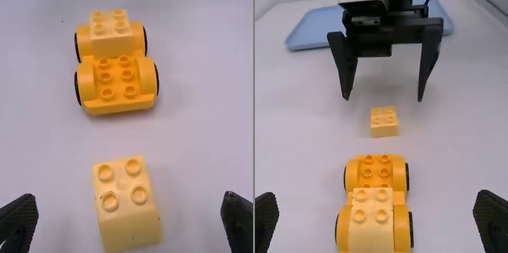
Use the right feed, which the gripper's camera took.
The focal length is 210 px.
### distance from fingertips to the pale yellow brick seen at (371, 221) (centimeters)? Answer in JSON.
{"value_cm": 6.4}

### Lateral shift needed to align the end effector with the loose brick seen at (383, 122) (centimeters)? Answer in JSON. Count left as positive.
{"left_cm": -1.0}

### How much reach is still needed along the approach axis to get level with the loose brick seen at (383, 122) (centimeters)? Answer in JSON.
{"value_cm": 15.6}

